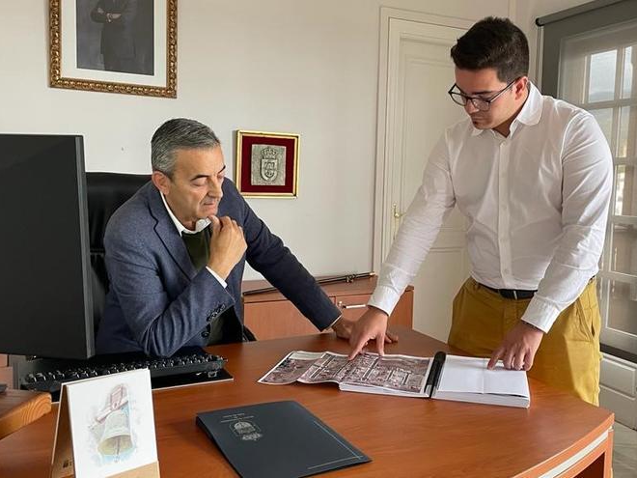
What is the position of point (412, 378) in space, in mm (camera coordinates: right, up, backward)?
(207, -306, -1451)

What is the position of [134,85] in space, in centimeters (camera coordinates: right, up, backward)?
(-86, 72, -313)

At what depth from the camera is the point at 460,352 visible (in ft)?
5.65

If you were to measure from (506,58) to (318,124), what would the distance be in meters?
2.02

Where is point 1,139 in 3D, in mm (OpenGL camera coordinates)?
(-444, 139, -948)

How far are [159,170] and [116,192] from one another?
1.38 ft

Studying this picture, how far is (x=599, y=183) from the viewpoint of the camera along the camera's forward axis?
164cm

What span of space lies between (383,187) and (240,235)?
7.23ft

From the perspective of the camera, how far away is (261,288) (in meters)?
3.16

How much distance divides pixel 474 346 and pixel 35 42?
2.30 metres

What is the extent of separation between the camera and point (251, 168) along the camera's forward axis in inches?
134

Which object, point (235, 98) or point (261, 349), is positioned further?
point (235, 98)

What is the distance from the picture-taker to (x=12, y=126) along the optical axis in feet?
9.65

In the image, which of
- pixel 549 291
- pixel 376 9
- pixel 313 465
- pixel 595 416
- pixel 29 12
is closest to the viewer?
pixel 313 465

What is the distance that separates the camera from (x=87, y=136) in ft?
10.1

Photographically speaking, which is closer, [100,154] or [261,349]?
[261,349]

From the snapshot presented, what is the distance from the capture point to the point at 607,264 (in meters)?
3.40

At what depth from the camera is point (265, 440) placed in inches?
42.8

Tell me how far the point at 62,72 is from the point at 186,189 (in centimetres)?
162

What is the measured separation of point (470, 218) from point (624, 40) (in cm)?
198

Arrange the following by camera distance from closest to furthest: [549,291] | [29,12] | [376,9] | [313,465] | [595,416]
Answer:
1. [313,465]
2. [595,416]
3. [549,291]
4. [29,12]
5. [376,9]

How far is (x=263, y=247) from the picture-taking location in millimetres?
2016
